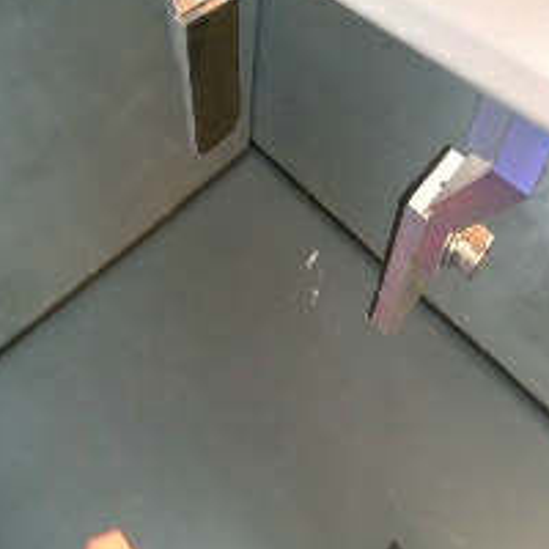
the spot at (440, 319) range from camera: 349 mm.
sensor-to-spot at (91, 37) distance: 351 mm.
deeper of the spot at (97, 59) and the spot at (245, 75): The spot at (245, 75).
